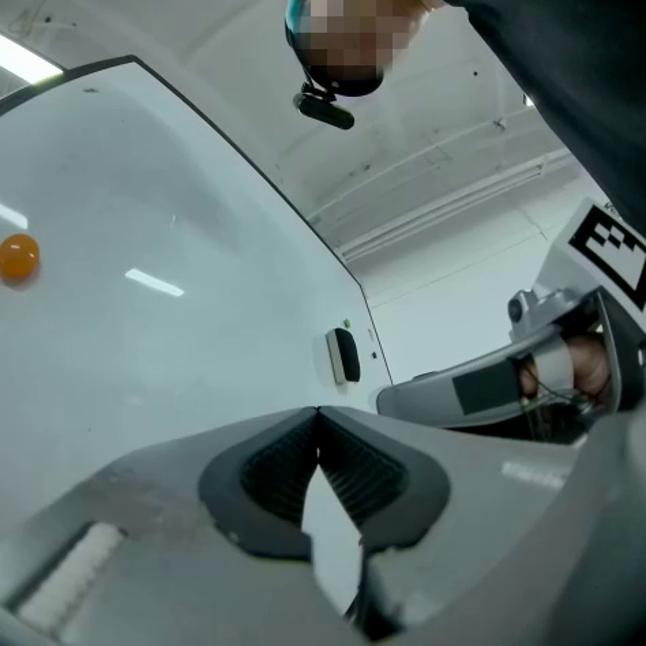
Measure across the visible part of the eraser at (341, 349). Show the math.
True size ≈ 11.3 cm
Edge pixels: (337, 327), (349, 382)
Size in the image = √((349 − 337)² + (382 − 327)²) = 56 px
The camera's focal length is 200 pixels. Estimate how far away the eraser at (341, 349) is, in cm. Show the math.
Distance from the camera = focal length × true size / size in the image = 200 × 11.3 / 56 = 40.4 cm
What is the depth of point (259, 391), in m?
0.213
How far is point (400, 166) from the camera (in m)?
2.256
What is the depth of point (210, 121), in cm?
35.3
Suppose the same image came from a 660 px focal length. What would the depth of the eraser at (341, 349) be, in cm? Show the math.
Distance from the camera = focal length × true size / size in the image = 660 × 11.3 / 56 = 133.2 cm
